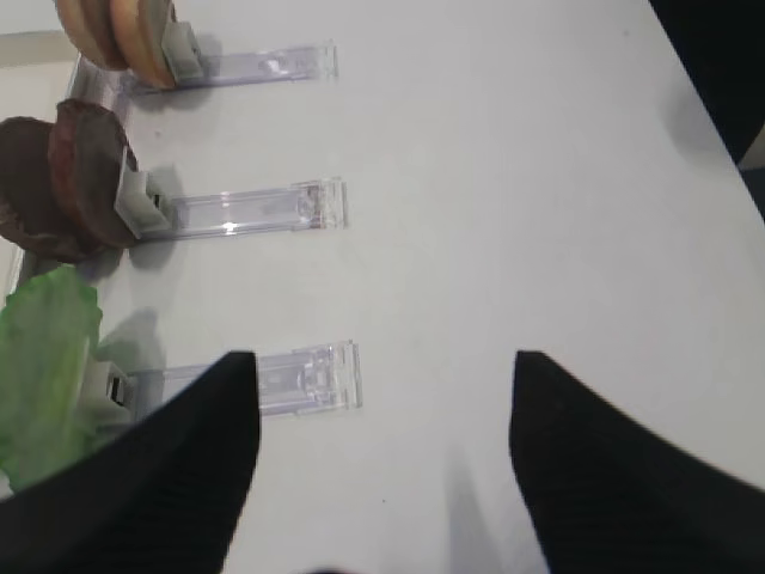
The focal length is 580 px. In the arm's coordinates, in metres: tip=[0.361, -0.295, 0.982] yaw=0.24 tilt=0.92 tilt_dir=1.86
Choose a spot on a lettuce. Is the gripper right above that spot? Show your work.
Lettuce: at (51, 317)
Going straight down, the gripper lands at: (409, 525)
Offset right in the image ≈ -0.171 m
Offset up in the image ≈ 0.086 m
Image right, in the arm's axes = (cos(yaw), sin(yaw)) = (cos(0.24), sin(0.24)) = (0.971, 0.238)
Image up, in the arm's axes = (-sin(yaw), cos(yaw)) = (-0.238, 0.971)
Move = offset right · image right + offset up · image up = -0.171 · (0.971, 0.238) + 0.086 · (-0.238, 0.971) = (-0.187, 0.043) m
New position = tip + move = (0.361, -0.295) + (-0.187, 0.043) = (0.174, -0.252) m
Length of the move = √((-0.187)² + 0.043²) = 0.192 m
Lined up (within 0.02 m)? 0.192 ≥ 0.02, so no
